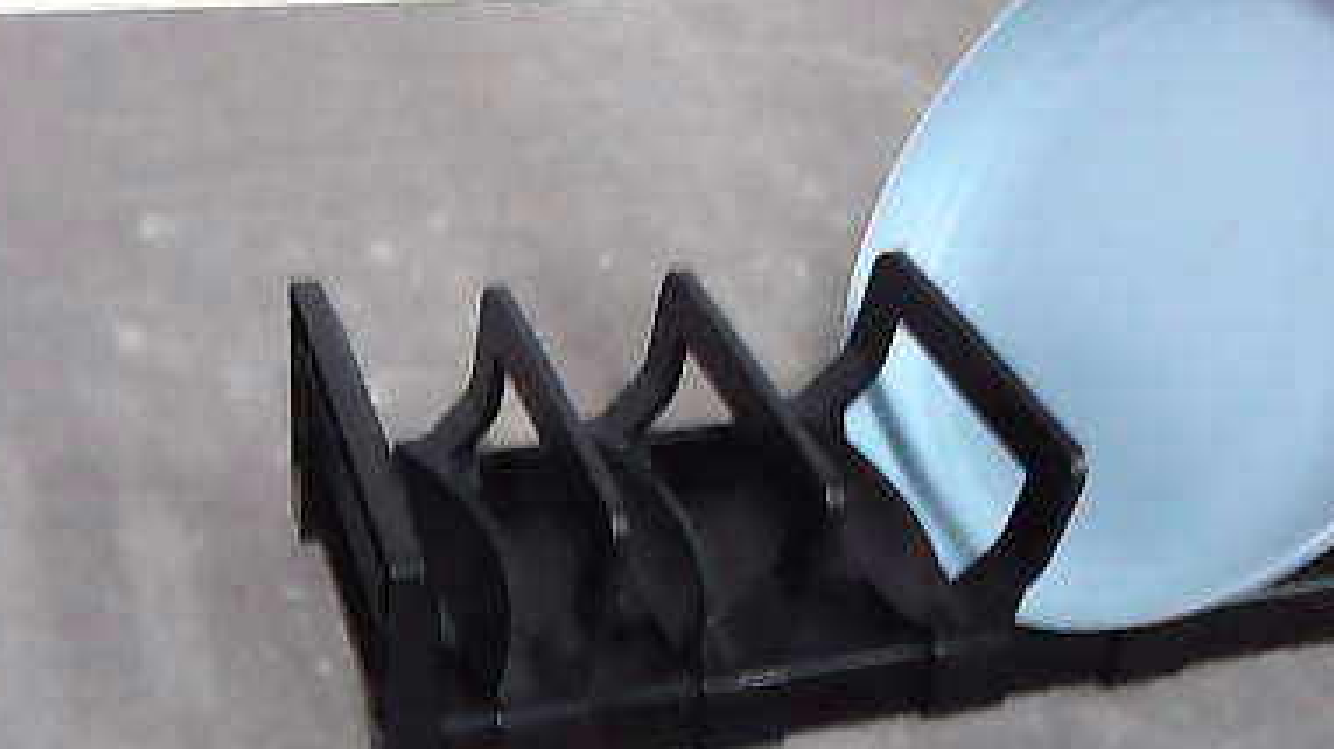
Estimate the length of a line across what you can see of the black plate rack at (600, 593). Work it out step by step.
Real span: about 11.9 cm
Opposite edges: (921, 273), (997, 697)
Span in the image = sqrt((997 - 921)^2 + (697 - 273)^2) = 431 px
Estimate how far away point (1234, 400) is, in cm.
39.4
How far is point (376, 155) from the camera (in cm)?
61.6
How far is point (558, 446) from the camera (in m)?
0.372
